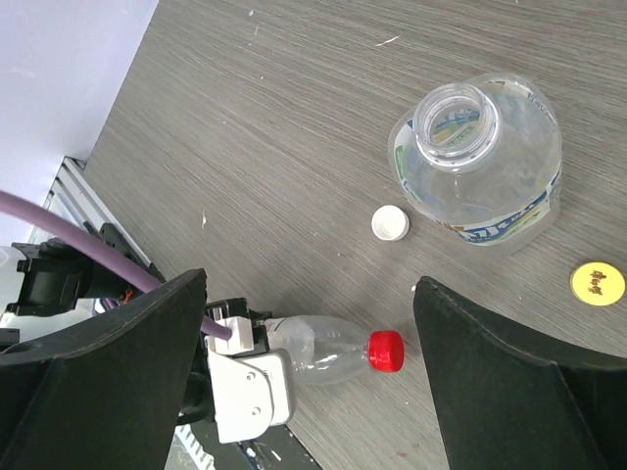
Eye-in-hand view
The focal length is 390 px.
Horizontal alignment with the blue-label bottle requires moving which way, left or right?
Answer: Right.
to reach the yellow cap at [598, 282] do the jaws go right? Yes or no?
Answer: Yes.
Is the white cap at [389, 224] right of the gripper or left of it?
Answer: Right.
Determine how far the end effector tips are from the red cap at [386, 351]. Use centimeters.
Answer: 16.5 cm.
